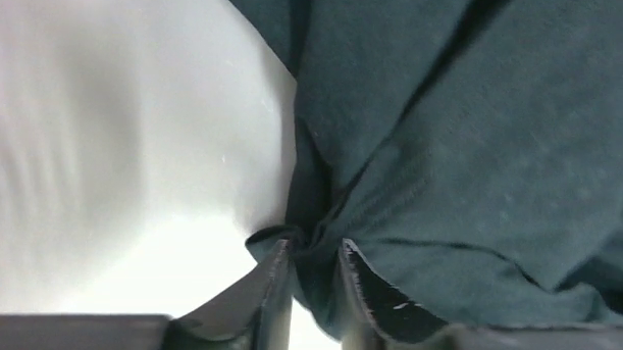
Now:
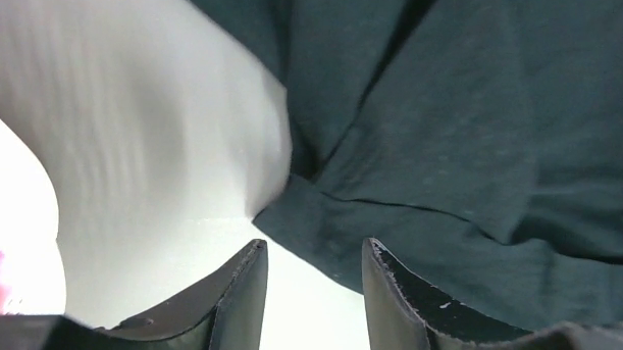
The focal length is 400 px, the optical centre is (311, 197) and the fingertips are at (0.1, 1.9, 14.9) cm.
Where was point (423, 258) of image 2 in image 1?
[447, 301]
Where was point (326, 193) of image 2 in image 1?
[339, 231]
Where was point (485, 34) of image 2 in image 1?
[605, 26]
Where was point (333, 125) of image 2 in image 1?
[362, 141]
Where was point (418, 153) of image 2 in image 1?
[476, 188]
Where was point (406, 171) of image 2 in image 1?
[454, 211]
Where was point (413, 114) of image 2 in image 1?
[478, 135]
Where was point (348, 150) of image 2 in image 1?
[376, 176]
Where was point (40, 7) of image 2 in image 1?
out of view
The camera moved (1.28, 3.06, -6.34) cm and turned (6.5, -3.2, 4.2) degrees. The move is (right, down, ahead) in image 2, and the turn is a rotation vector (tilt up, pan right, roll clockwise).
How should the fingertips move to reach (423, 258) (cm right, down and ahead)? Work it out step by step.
In image 1: (447, 301)
Lens distortion: small
Without the rotation = (447, 301) rotated by (-6.5, 3.2, -4.2) degrees = (487, 342)
Shift in y = 342 - 258 = 84 px
Pixels from centre = 342 - 197 = 145 px
Depth = (focal length * move down - pixels from centre * move ahead) / shift = (400 * 3.06 - 145 * (-6.34)) / 84 = (1224 - (-919.3)) / 84 = 2143.3 / 84 = 25.5 cm
Right of the camera = (x - centre x) * depth / focal length = (423 - 311) * 25.5 / 400 = 7.1 cm
Down from the camera = (y - centre y) * depth / focal length = (258 - 197) * 25.5 / 400 = 3.9 cm
Offset = (right, down, depth) - fingertips = (7.1, 3.9, 25.5) - (0.1, 1.9, 14.9) = (7.0, 2.0, 10.6) cm
Would closing now pinch that exact spot? no
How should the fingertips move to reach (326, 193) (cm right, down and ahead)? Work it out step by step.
In image 1: (339, 231)
Lens distortion: small
Without the rotation = (339, 231) rotated by (-6.5, 3.2, -4.2) degrees = (366, 275)
Shift in y = 275 - 193 = 82 px
Pixels from centre = 275 - 197 = 78 px
Depth = (focal length * move down - pixels from centre * move ahead) / shift = (400 * 3.06 - 78 * (-6.34)) / 82 = (1224 - (-494.52)) / 82 = 1718.52 / 82 = 21.0 cm
Right of the camera = (x - centre x) * depth / focal length = (326 - 311) * 21.0 / 400 = 0.8 cm
Down from the camera = (y - centre y) * depth / focal length = (193 - 197) * 21.0 / 400 = -0.2 cm
Offset = (right, down, depth) - fingertips = (0.8, -0.2, 21.0) - (0.1, 1.9, 14.9) = (0.7, -2.1, 6.1) cm
Would closing now pinch that exact spot? no
